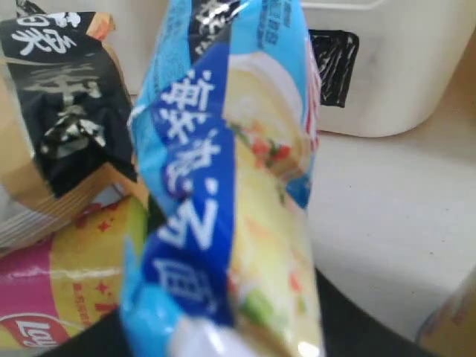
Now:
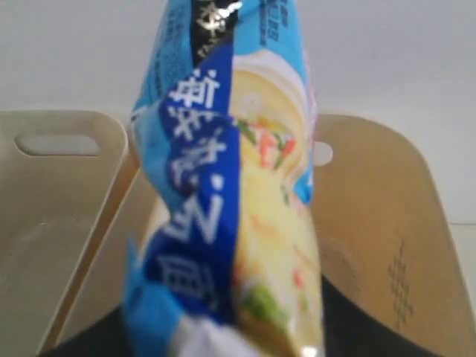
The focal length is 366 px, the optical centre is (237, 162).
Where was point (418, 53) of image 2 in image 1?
out of view
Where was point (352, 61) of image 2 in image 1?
out of view
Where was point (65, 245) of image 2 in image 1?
out of view
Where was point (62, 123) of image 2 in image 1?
out of view
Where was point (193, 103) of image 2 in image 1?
moved
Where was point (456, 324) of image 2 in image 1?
out of view
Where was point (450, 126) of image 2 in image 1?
out of view
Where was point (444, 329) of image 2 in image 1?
out of view
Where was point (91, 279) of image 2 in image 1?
out of view
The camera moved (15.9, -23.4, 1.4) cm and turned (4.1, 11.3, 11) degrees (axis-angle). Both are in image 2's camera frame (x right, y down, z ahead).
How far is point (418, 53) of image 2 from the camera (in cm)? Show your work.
Same point in image 1: out of view, so can't triangulate
Estimated depth: about 23.3 cm
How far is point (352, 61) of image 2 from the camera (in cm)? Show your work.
Same point in image 1: out of view, so can't triangulate
Estimated depth: about 24.1 cm
